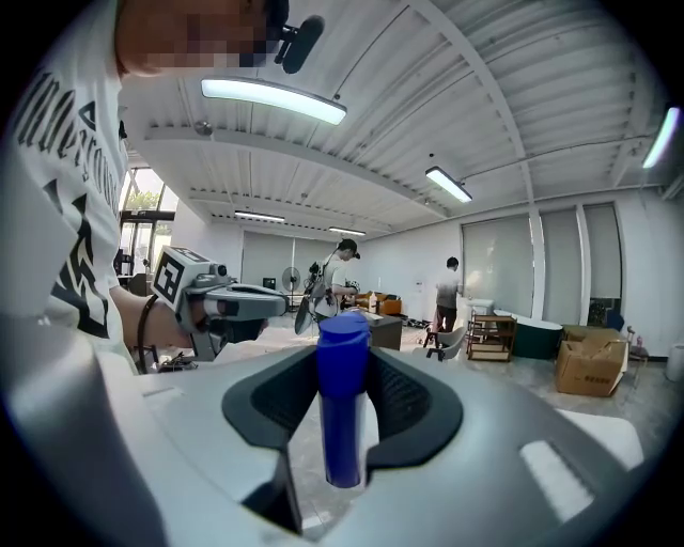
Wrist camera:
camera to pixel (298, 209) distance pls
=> roughly 3.79 meters
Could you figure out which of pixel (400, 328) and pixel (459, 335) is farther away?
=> pixel (400, 328)
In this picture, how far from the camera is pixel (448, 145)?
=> roughly 1.53 meters
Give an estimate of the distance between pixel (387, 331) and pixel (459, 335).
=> roughly 0.76 meters
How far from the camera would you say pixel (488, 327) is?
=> roughly 2.36 meters
